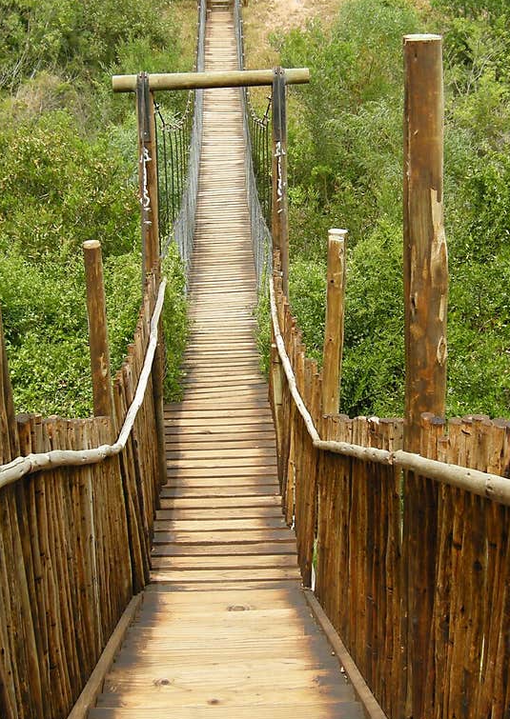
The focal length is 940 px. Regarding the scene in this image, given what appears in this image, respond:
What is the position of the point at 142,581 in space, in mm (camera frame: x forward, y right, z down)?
(5427, -649, 1281)

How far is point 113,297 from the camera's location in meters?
9.78

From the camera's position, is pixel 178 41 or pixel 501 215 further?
pixel 178 41

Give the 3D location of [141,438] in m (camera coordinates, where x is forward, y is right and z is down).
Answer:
(5.98, -0.72, 0.50)

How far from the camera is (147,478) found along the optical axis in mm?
6292

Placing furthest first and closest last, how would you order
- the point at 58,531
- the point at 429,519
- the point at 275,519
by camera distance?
the point at 275,519 → the point at 58,531 → the point at 429,519

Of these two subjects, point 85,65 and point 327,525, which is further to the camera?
point 85,65

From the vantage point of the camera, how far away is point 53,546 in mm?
3013

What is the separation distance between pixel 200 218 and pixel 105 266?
2639 millimetres

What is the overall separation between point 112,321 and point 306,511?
4.44 metres

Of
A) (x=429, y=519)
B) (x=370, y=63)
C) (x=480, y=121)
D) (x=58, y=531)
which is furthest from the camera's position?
(x=370, y=63)

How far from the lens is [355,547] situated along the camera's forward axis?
11.9 feet

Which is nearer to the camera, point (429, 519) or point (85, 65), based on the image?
point (429, 519)

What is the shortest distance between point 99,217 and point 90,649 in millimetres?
9935

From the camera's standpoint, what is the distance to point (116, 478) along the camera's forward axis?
4.62 metres

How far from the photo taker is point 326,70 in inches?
690

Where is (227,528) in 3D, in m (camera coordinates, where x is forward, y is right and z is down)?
(6.63, -0.19, 1.19)

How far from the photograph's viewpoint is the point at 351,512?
3688mm

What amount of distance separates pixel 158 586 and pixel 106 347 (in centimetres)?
159

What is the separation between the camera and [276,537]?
6.35 metres

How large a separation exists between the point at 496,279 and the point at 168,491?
4677mm

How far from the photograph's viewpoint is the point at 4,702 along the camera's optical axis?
2360mm

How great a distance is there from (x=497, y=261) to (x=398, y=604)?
780cm
